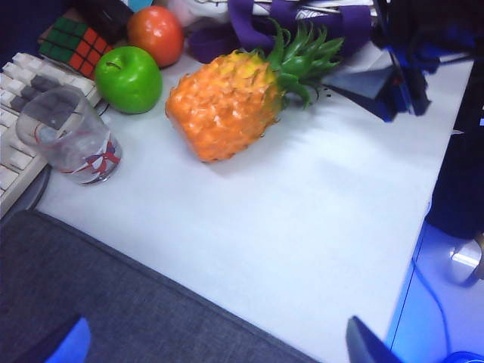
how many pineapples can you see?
there's one pineapple.
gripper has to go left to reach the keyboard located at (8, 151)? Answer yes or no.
yes
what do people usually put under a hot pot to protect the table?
a trivet
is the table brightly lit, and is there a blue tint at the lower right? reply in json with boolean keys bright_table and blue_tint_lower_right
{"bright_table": true, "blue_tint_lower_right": true}
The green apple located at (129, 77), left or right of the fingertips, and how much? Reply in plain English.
5.4 inches left to line up with the green apple located at (129, 77).
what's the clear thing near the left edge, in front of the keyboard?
a drinking glass
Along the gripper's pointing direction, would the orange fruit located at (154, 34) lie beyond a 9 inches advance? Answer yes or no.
yes
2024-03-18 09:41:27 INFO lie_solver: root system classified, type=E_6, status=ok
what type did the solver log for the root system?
it logged the type as E_6.
